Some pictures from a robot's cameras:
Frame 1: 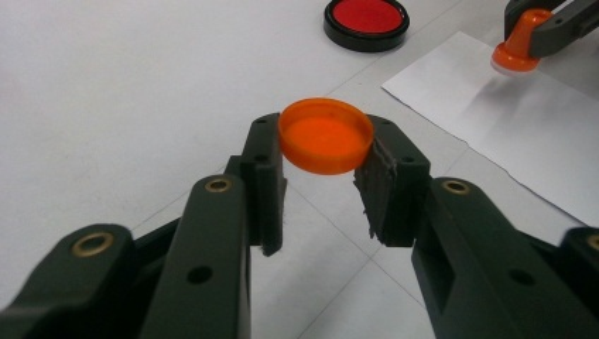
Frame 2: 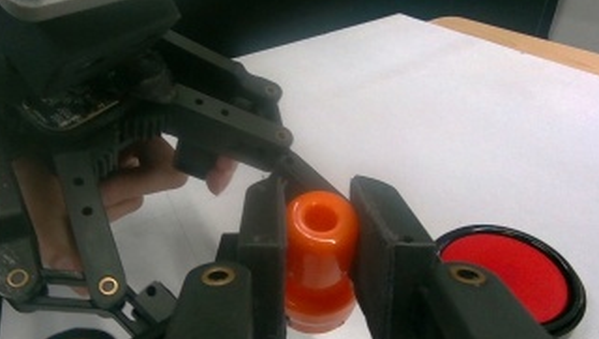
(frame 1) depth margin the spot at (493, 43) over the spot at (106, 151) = 3 inches
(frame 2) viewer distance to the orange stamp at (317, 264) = 4 inches
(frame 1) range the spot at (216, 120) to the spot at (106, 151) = 3 inches
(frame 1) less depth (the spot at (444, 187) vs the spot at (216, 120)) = The spot at (444, 187)
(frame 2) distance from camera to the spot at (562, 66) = 16 inches
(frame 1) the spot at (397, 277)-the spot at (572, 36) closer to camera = The spot at (397, 277)
